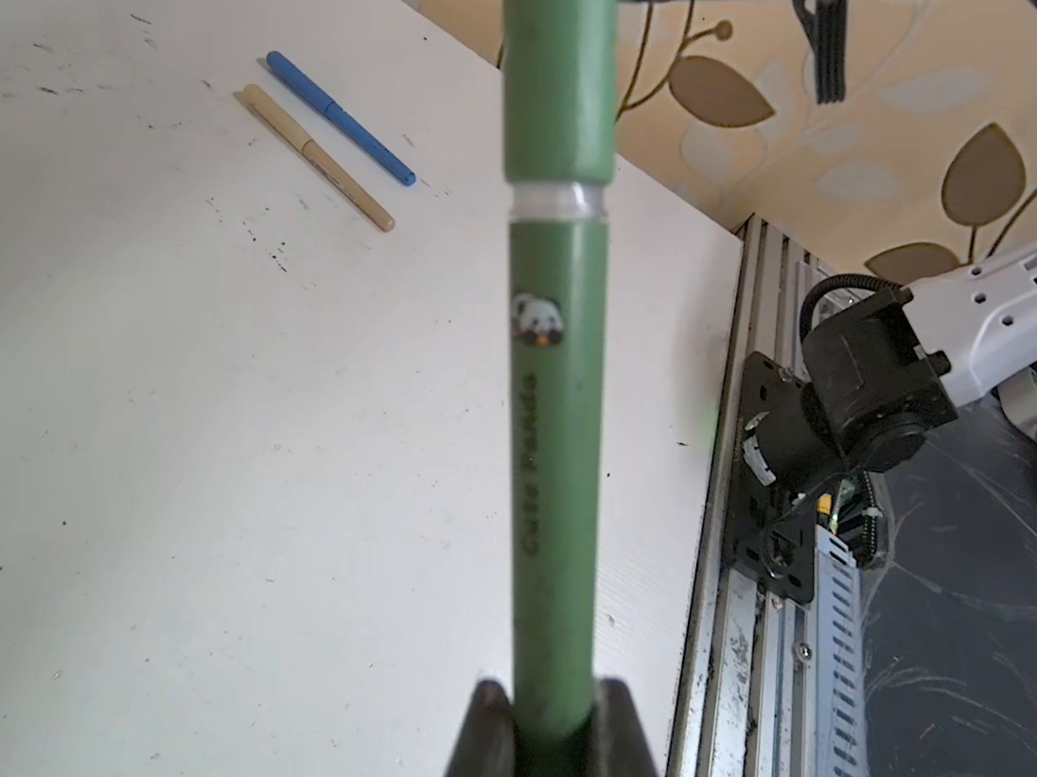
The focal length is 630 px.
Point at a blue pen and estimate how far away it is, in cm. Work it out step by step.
Position in the image: (285, 71)
Opposite edges: (266, 55), (412, 181)
Size in the image = √((412 − 266)² + (181 − 55)²) = 193 px
Actual size ≈ 13.9 cm
Depth = focal length × actual size / size in the image = 630 × 13.9 / 193 = 45.4 cm
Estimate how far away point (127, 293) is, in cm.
33.6
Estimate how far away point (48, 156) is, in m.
0.36
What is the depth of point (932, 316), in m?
0.37
